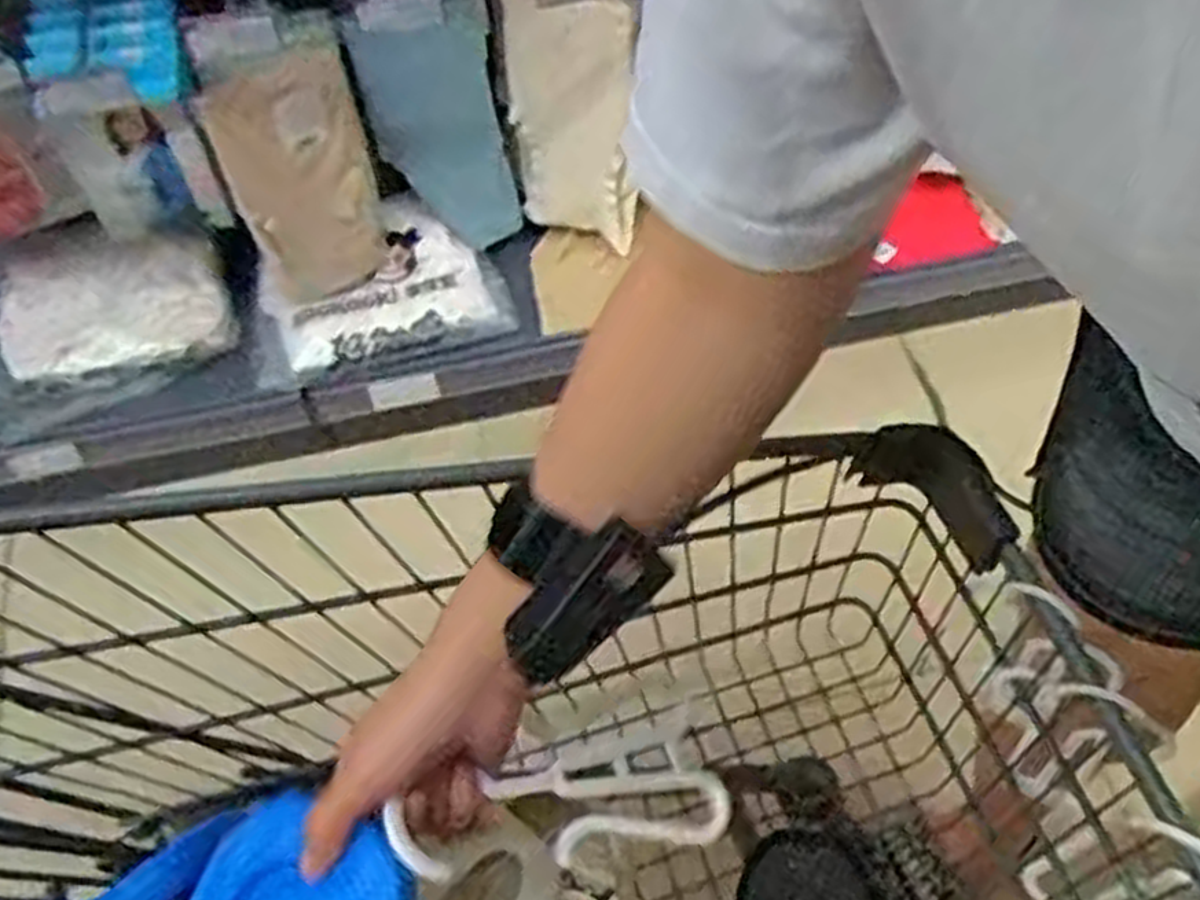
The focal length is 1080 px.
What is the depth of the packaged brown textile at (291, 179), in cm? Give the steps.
Edges: (247, 20), (332, 298)
True size ~ 31.8 cm
Size in pixels = sqrt((332 - 247)**2 + (298 - 20)**2) = 291 px
Depth = focal length * true size / size in pixels = 1080 * 31.8 / 291 = 118.0 cm
